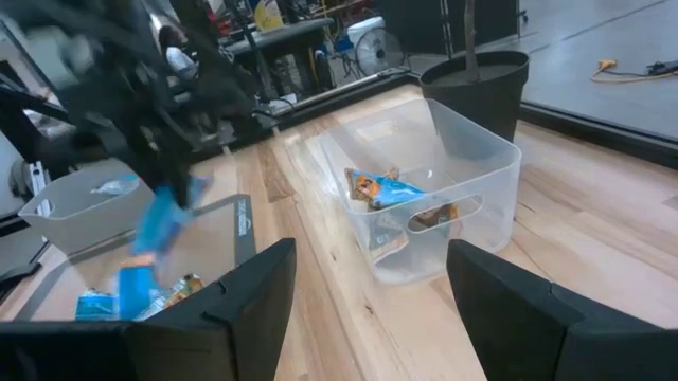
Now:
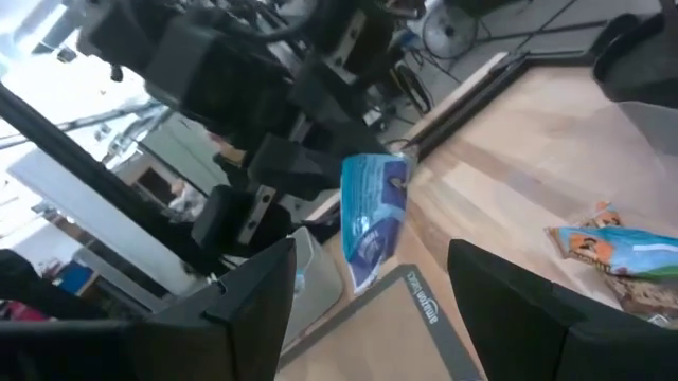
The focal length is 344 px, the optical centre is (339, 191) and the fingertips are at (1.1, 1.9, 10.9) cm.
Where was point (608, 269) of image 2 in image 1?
[371, 202]
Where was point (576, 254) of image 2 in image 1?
[358, 191]
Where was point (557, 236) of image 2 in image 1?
[351, 176]
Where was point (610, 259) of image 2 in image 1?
[374, 195]
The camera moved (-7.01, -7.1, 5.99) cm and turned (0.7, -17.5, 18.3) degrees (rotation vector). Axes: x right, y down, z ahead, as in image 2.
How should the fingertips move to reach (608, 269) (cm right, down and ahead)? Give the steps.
In image 1: (371, 202)
Lens distortion: small
Without the rotation = (371, 202) rotated by (-0.7, 17.5, -18.3) degrees = (485, 178)
Disparity in x = 485 - 608 = -123 px
Pixels from centre = 485 - 339 = 146 px
Depth = (focal length * move right - pixels from centre * move ahead) / disparity = (344 * (-7.01) - 146 * 5.99) / (-123) = (-2411.44 - 874.54) / (-123) = -3285.98 / (-123) = 26.7 cm
Right of the camera: about 21.2 cm
Down from the camera: about 6.1 cm
From the fingertips = (right, down, depth) - fingertips = (21.2, 6.1, 26.7) - (1.1, 1.9, 10.9) = (20.1, 4.2, 15.8) cm
Would closing now pinch that exact spot? no
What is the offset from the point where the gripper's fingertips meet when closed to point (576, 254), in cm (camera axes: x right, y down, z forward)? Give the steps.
In image 1: (358, 191)
Lens distortion: small
Without the rotation = (358, 191) rotated by (-0.7, 17.5, -18.3) degrees = (466, 171)
Disparity in x = 466 - 576 = -110 px
Pixels from centre = 466 - 339 = 127 px
Depth = (focal length * move right - pixels from centre * move ahead) / disparity = (344 * (-7.01) - 127 * 5.99) / (-110) = (-2411.44 - 760.73) / (-110) = -3172.17 / (-110) = 28.8 cm
Right of the camera: about 20.1 cm
Down from the camera: about 5.3 cm
From the fingertips = (right, down, depth) - fingertips = (20.1, 5.3, 28.8) - (1.1, 1.9, 10.9) = (19.0, 3.4, 17.9) cm
Would closing now pinch that exact spot? no
